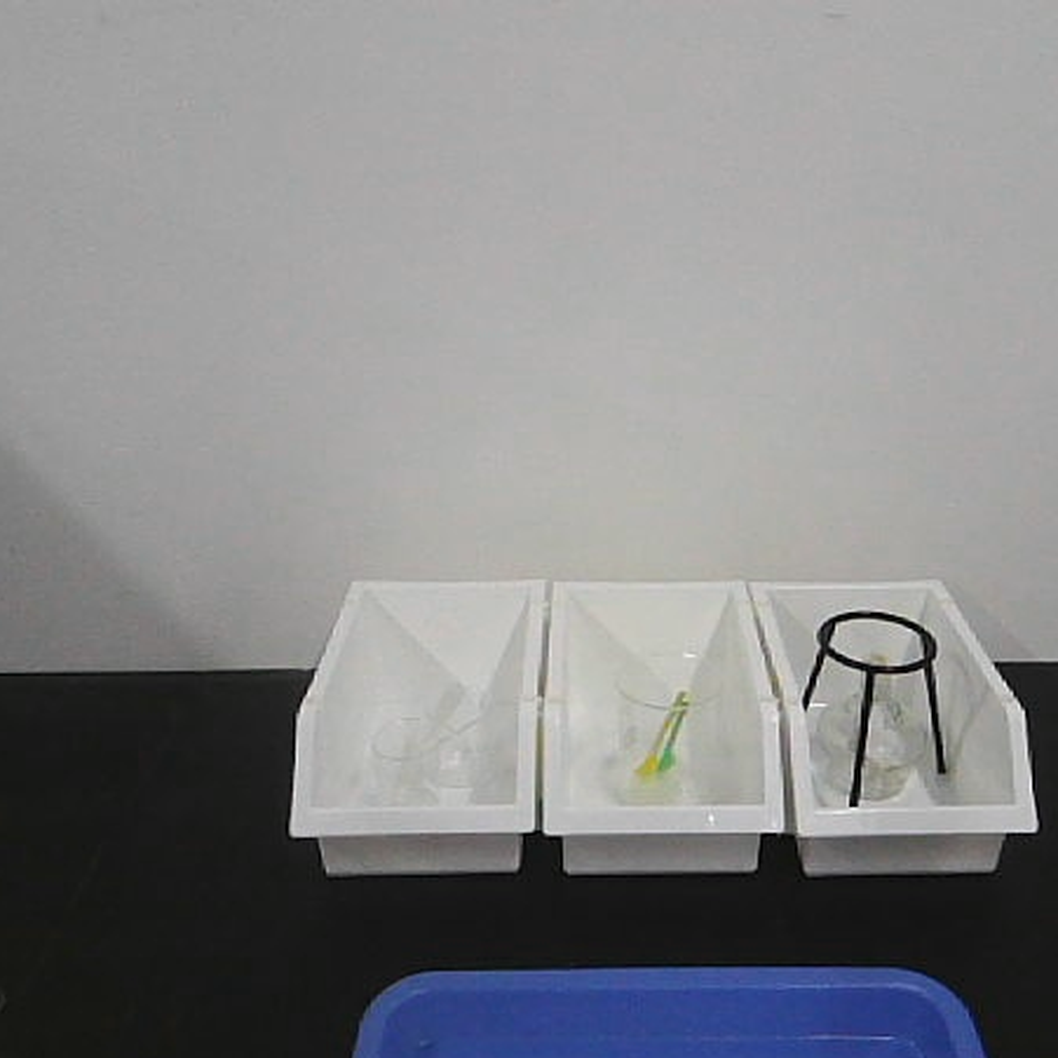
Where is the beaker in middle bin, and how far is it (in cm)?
(655, 709), 93.6 cm
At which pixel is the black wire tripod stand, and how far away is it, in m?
(852, 615), 0.914 m
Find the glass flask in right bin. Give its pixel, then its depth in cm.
(894, 763), 85.8 cm
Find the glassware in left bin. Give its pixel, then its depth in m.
(414, 758), 0.875 m
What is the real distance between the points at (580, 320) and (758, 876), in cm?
43.4
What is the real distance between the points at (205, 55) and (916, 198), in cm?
52.3
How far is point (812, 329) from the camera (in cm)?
89.9
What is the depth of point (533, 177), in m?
0.849
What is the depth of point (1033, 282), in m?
0.897
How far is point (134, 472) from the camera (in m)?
0.943
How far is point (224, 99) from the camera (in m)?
0.827
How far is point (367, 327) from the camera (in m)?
0.890
